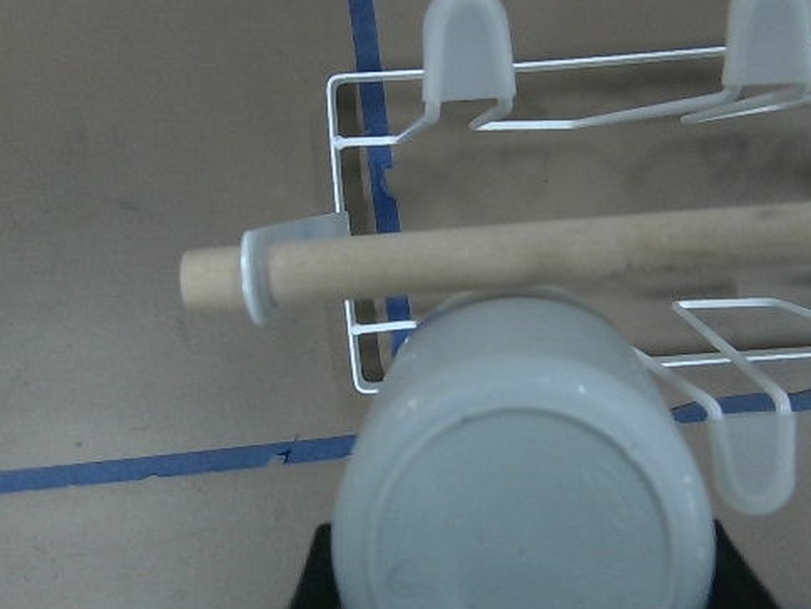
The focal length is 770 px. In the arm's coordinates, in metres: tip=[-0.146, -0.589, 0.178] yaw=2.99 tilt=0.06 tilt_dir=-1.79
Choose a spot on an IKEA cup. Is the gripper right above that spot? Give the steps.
IKEA cup: at (522, 497)
Spot straight below the gripper: (516, 563)
Offset right in the picture ≈ 0.000 m
Offset up in the picture ≈ 0.021 m
Picture right, in the arm's axes = (cos(yaw), sin(yaw)) = (cos(2.99), sin(2.99)) = (-0.989, 0.151)
Picture up, in the arm's axes = (-sin(yaw), cos(yaw)) = (-0.151, -0.989)
Move = offset right * picture right + offset up * picture up = 0.000 * (-0.989, 0.151) + 0.021 * (-0.151, -0.989) = (-0.003, -0.021) m
Goal = tip + move = (-0.146, -0.589) + (-0.003, -0.021) = (-0.149, -0.610) m
Length of the move = sqrt((-0.003)^2 + (-0.021)^2) = 0.021 m
Lined up (within 0.02 m)? 0.021 >= 0.02, so no
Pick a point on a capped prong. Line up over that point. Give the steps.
Capped prong: at (749, 462)
Spot straight below the gripper: (516, 563)
Offset right in the picture ≈ 0.057 m
Offset up in the picture ≈ 0.014 m
Picture right, in the arm's axes = (cos(yaw), sin(yaw)) = (cos(2.99), sin(2.99)) = (-0.989, 0.151)
Picture up, in the arm's axes = (-sin(yaw), cos(yaw)) = (-0.151, -0.989)
Move = offset right * picture right + offset up * picture up = 0.057 * (-0.989, 0.151) + 0.014 * (-0.151, -0.989) = (-0.058, -0.005) m
Goal = tip + move = (-0.146, -0.589) + (-0.058, -0.005) = (-0.204, -0.594) m
Length of the move = sqrt((-0.058)^2 + (-0.005)^2) = 0.058 m
Lined up before moving (within 0.02 m)? 0.058 >= 0.02, so no
